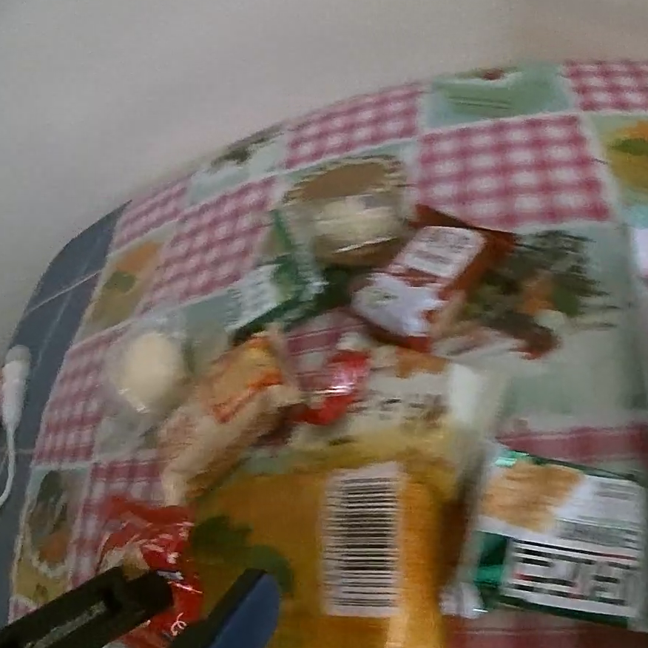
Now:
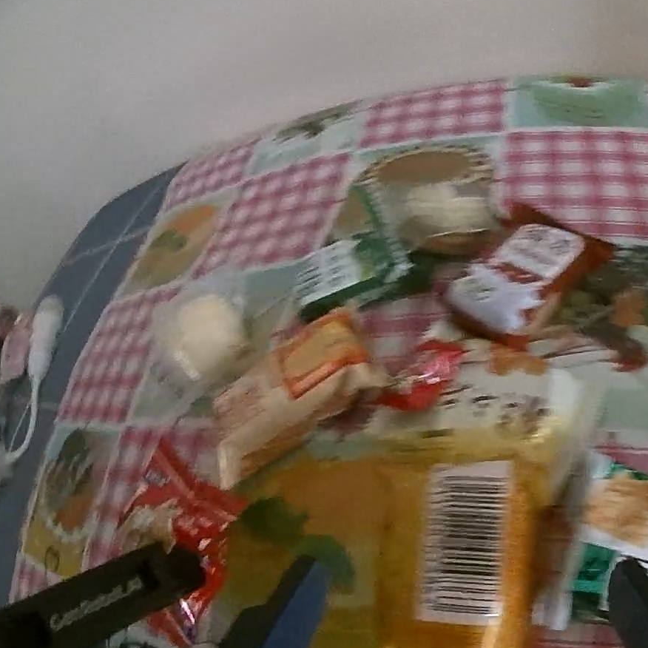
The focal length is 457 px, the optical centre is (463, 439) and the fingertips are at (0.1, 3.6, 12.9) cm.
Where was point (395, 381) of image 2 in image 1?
[307, 397]
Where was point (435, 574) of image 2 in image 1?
[338, 572]
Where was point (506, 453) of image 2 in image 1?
[404, 453]
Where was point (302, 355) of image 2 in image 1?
[227, 381]
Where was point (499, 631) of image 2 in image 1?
[406, 622]
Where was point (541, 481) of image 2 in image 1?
[443, 477]
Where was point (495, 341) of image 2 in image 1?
[400, 345]
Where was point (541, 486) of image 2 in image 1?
[443, 481]
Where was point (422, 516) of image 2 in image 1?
[322, 519]
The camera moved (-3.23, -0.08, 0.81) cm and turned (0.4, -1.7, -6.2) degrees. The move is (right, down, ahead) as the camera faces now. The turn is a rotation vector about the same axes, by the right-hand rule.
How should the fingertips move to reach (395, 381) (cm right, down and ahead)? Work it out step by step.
In image 1: (307, 397)
Lens distortion: too large to triangulate
Depth by eye ≈ 18.9 cm
Right of the camera = (x - centre x) × depth / focal length = (395 - 463) × 18.9 / 457 = -2.8 cm
Down from the camera = (y - centre y) × depth / focal length = (381 - 439) × 18.9 / 457 = -2.4 cm
From the fingertips = (right, down, depth) - fingertips = (-2.8, -2.4, 18.9) - (0.1, 3.6, 12.9) = (-2.9, -6.0, 6.0) cm
Between the fingers? no
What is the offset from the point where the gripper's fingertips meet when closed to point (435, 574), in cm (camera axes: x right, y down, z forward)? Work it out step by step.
In image 1: (338, 572)
Lens distortion: too large to triangulate
Depth by eye ≈ 13.0 cm
Right of the camera ≈ -0.8 cm
Down from the camera ≈ 4.0 cm
From the fingertips = (right, down, depth) - fingertips = (-0.8, 4.0, 13.0) - (0.1, 3.6, 12.9) = (-0.9, 0.4, 0.1) cm
Between the fingers? yes
